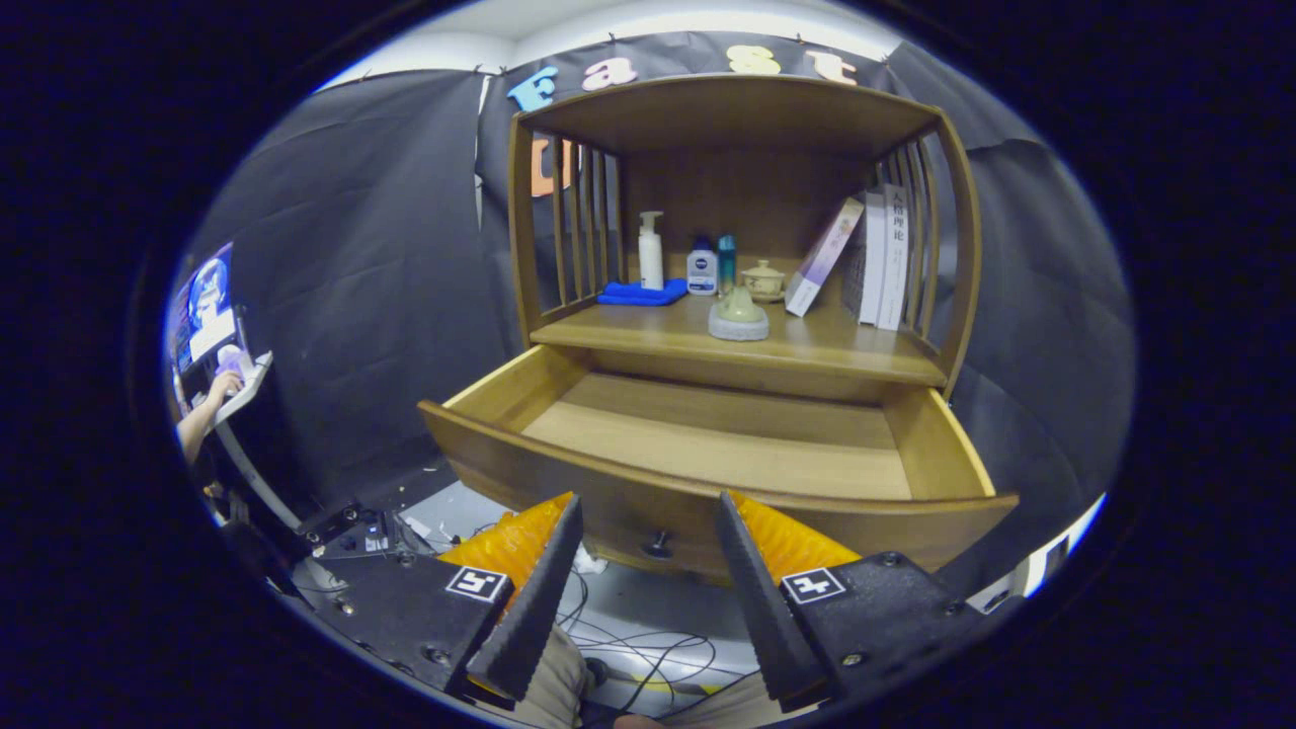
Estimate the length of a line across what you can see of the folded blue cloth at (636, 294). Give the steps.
Physical size: about 17.7 cm
Opposite edges: (596, 297), (687, 291)
Size in pixels = sqrt((687 - 596)^2 + (297 - 291)^2) = 91 px
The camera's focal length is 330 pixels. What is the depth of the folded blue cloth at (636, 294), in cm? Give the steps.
Depth = focal length * physical size / size in pixels = 330 * 17.7 / 91 = 64.2 cm
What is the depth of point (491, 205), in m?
1.02
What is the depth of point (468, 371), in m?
1.14
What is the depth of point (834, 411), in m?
0.43
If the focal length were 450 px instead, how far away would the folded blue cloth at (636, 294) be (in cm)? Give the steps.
Depth = focal length * physical size / size in pixels = 450 * 17.7 / 91 = 87.5 cm
